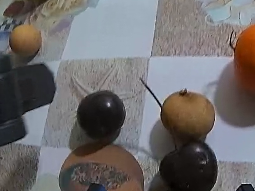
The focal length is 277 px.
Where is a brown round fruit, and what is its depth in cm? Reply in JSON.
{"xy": [187, 113], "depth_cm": 12.9}
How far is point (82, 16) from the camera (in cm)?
19.0
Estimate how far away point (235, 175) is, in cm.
13.7
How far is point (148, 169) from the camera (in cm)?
14.7
